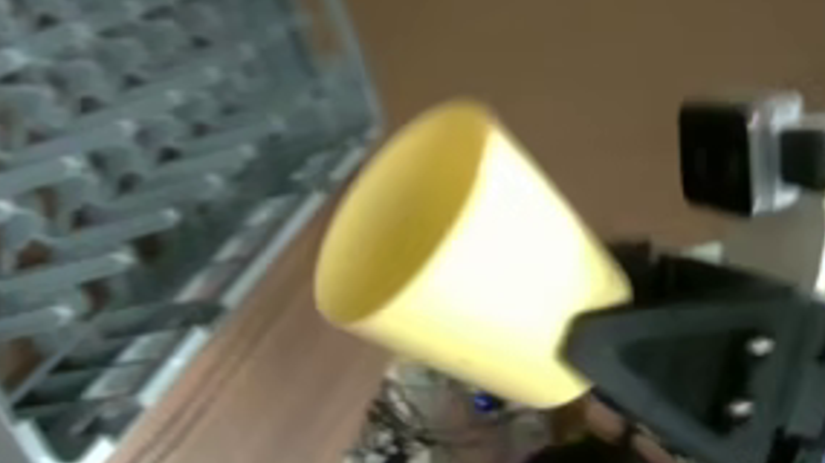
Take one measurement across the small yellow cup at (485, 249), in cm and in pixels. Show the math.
Real size ~ 8.6 cm
Opposite edges: (350, 188), (608, 305)
Apparent size = sqrt((608 - 350)**2 + (305 - 188)**2) = 283 px
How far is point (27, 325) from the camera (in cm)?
41.8
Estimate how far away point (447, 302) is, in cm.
25.2
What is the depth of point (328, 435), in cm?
79.1
